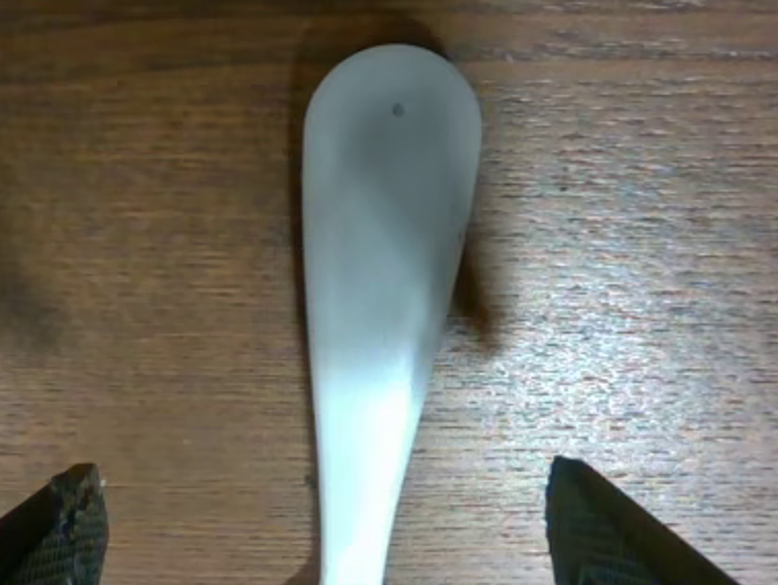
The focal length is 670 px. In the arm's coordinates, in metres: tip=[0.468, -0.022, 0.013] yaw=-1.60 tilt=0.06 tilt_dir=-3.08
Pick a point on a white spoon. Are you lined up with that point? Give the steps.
White spoon: at (390, 161)
Where the gripper would land: (307, 421)
Error right in the picture ≈ 0.011 m
Error up in the picture ≈ 0.045 m
Picture right, in the arm's axes = (cos(yaw), sin(yaw)) = (cos(-1.60), sin(-1.60)) = (-0.029, -1.000)
Picture up, in the arm's axes = (-sin(yaw), cos(yaw)) = (1.000, -0.029)
Move = error right × picture right + error up × picture up = 0.011 × (-0.029, -1.000) + 0.045 × (1.000, -0.029) = (0.045, -0.012) m
Target = tip + move = (0.468, -0.022) + (0.045, -0.012) = (0.513, -0.034) m
Length of the move = √(0.045² + (-0.012)²) = 0.047 m
Lined up (within 0.02 m)? 0.047 ≥ 0.02, so no
